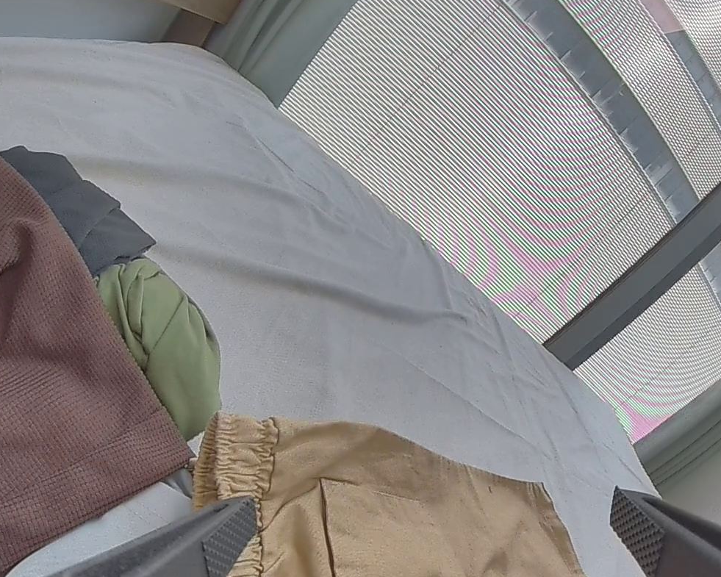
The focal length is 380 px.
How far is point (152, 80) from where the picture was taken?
57.2 centimetres

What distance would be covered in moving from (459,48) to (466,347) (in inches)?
34.70

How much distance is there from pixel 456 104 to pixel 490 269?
0.564 metres

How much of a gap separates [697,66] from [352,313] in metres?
1.469

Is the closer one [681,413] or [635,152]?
[635,152]

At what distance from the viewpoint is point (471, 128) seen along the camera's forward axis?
3.574 ft

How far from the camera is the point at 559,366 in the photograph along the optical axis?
1.188 metres

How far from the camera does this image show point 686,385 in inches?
51.67

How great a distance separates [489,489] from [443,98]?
1.056m

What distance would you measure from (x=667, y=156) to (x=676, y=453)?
137.4cm

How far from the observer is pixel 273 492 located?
0.594ft

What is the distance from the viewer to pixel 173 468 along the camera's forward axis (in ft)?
0.613

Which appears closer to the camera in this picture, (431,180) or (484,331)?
(484,331)

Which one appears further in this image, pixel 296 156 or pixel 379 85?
pixel 379 85

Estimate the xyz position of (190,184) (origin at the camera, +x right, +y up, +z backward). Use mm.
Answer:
(-207, 125, -447)

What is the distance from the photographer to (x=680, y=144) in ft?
3.358

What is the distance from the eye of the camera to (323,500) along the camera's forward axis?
0.689ft

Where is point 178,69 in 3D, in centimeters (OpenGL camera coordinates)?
(-37.0, 43.0, -67.8)

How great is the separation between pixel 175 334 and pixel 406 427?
0.871 feet

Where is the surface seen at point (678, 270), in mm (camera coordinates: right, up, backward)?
(1150, 84, -1099)

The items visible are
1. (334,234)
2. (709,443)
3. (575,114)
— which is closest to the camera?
(334,234)

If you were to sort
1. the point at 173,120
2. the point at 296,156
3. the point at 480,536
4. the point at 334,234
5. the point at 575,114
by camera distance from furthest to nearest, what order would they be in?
the point at 575,114 > the point at 296,156 > the point at 334,234 > the point at 173,120 > the point at 480,536

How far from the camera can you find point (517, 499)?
0.412 metres
